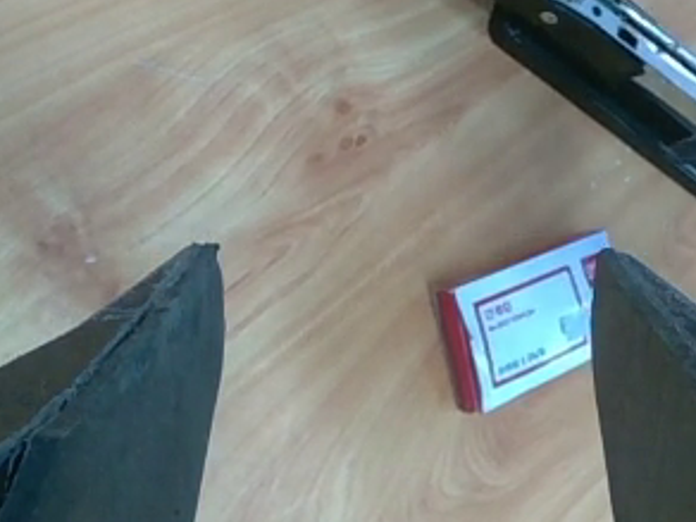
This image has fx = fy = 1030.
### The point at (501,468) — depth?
The depth is 32.7 centimeters.

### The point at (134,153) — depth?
The depth is 26.7 centimeters.

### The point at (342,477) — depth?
The depth is 29.5 centimeters.

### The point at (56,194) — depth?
The depth is 25.6 centimeters.

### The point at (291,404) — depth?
The depth is 28.8 centimeters.

